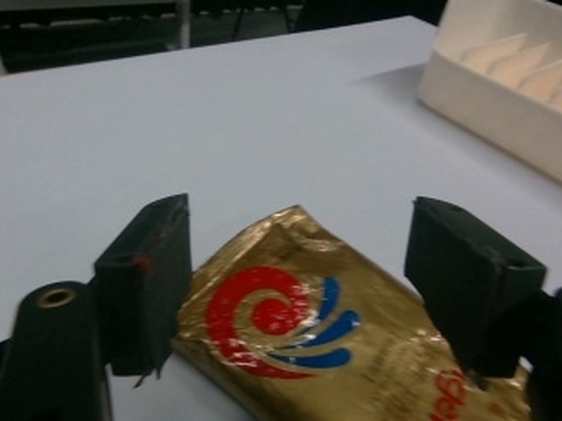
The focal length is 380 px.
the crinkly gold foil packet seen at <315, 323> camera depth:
5.8 inches
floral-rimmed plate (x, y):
Not visible
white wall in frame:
No
